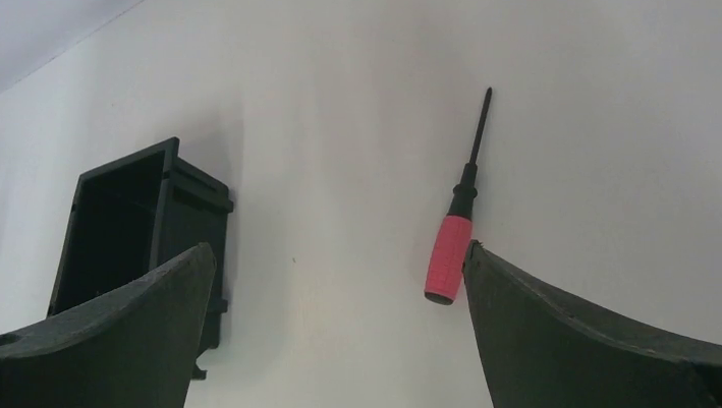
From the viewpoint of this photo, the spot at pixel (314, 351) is 12 inches away.
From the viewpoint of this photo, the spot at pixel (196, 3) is 20 inches away.
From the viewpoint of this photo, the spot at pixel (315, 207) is 13 inches away.
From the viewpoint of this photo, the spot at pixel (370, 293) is 12 inches away.
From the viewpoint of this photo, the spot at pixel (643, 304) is 9 inches away.
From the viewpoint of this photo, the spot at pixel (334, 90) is 15 inches away.
